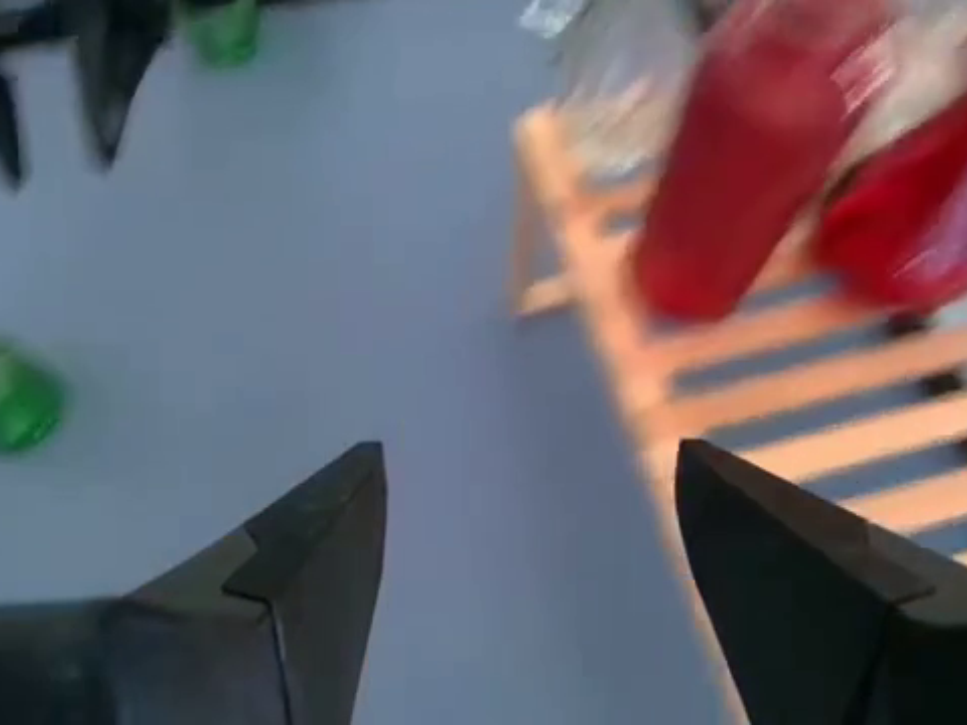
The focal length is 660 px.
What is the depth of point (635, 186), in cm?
30.4
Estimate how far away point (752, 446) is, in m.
0.423
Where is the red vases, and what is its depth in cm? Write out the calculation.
Location: (742, 184)
Edges: (678, 127), (824, 178)
Apparent span = √((824 - 678)² + (178 - 127)²) = 155 px
Actual span ≈ 4.6 cm
Depth = focal length × actual span / apparent span = 660 × 4.6 / 155 = 19.6 cm
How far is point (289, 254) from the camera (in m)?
0.498
